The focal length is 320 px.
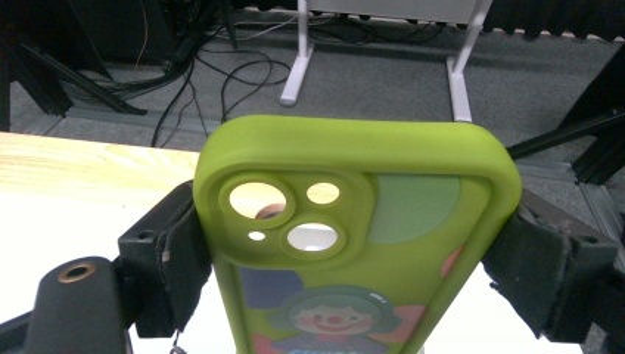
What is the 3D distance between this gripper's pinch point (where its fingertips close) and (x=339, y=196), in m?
0.040

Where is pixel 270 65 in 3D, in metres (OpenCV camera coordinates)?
(-0.207, -0.550, 1.593)

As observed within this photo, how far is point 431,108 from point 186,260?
1.495m

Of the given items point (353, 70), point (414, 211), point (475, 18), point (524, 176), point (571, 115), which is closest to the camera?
point (414, 211)

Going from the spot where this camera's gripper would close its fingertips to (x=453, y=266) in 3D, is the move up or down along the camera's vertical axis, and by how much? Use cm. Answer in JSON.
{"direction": "down", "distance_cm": 1.8}

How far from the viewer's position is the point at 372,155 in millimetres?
66

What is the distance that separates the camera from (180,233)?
70mm

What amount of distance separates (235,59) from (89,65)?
24.70 inches

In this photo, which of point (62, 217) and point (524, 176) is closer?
point (62, 217)

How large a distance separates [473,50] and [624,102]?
872 mm

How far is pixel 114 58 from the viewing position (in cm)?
150.1

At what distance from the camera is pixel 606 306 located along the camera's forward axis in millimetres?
63

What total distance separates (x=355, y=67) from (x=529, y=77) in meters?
0.855

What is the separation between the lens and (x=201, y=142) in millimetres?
1280

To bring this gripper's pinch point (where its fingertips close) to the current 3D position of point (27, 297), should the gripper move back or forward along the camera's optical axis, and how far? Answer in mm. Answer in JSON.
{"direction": "forward", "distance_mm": 148}

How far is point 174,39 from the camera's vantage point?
4.690 ft

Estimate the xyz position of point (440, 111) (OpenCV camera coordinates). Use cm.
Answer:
(56.4, -28.5, 140.9)

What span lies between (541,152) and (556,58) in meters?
0.752

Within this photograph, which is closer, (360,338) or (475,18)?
(360,338)

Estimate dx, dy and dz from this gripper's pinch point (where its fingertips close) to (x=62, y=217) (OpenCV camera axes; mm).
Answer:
(-251, 34, 196)

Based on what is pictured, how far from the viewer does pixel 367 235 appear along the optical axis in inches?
3.14

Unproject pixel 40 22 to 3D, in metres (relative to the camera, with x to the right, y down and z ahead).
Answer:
(-0.989, -0.558, 1.161)

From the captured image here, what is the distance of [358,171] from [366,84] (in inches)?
60.37

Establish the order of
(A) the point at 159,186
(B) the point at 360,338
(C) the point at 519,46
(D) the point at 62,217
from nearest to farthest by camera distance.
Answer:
(B) the point at 360,338, (D) the point at 62,217, (A) the point at 159,186, (C) the point at 519,46

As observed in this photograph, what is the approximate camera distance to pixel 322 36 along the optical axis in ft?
5.800

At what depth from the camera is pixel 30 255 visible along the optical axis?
283 millimetres

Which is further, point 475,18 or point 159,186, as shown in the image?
point 475,18
